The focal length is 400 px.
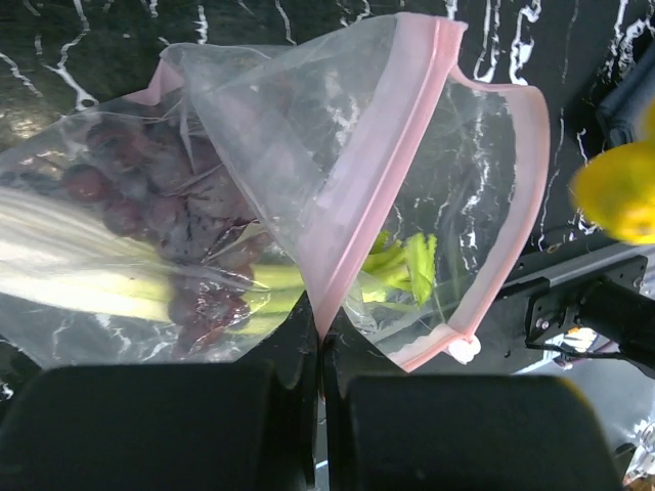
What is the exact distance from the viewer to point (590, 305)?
47.1 centimetres

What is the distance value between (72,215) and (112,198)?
2.2 cm

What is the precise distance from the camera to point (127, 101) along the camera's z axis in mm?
233

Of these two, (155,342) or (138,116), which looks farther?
(155,342)

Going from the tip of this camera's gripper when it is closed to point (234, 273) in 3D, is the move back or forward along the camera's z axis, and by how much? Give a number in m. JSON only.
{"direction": "forward", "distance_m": 0.114}

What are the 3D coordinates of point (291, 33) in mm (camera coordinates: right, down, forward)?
(-24, -139, 255)

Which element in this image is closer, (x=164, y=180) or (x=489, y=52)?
(x=164, y=180)

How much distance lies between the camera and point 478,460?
0.03 meters

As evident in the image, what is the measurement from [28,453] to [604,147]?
1.680 feet

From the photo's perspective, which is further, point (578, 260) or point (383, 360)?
point (578, 260)

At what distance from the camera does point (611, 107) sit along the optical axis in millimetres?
375

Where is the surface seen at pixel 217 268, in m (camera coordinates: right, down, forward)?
(-0.073, 0.012, 0.259)

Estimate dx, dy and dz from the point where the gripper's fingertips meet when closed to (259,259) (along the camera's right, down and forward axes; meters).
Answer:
(-0.044, -0.013, 0.116)

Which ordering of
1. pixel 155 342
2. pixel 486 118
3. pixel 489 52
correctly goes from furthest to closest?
pixel 486 118 → pixel 489 52 → pixel 155 342

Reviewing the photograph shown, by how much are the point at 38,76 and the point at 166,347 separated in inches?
6.98

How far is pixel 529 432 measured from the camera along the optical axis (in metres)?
0.03

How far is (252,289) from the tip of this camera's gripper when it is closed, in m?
0.13

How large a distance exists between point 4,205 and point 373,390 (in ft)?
0.80

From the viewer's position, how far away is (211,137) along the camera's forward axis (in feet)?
0.76

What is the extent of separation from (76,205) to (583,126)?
0.44 m

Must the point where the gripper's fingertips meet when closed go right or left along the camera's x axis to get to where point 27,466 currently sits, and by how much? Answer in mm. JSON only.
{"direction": "left", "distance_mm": 21}

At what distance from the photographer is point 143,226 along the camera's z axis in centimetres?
23.9

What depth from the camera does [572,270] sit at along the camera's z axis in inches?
18.26

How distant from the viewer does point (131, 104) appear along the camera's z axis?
9.24 inches

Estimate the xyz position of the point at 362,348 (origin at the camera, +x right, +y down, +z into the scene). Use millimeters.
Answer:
(8, 24, 96)

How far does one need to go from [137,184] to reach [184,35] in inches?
3.64

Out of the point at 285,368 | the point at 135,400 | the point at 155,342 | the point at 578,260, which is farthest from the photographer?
the point at 578,260
